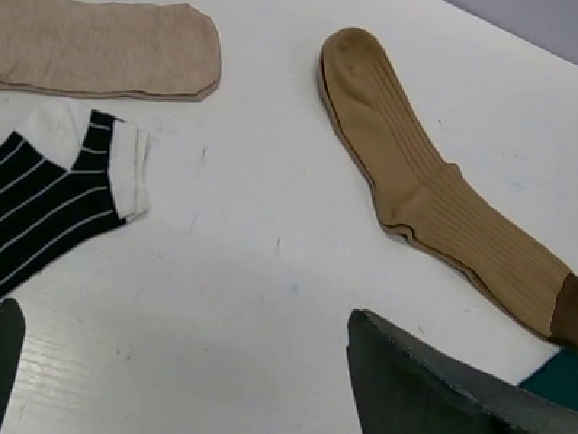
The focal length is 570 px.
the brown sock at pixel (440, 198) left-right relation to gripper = right
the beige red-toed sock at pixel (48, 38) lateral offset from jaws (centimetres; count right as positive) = -10.9
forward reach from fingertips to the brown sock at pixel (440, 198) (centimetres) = 24.6
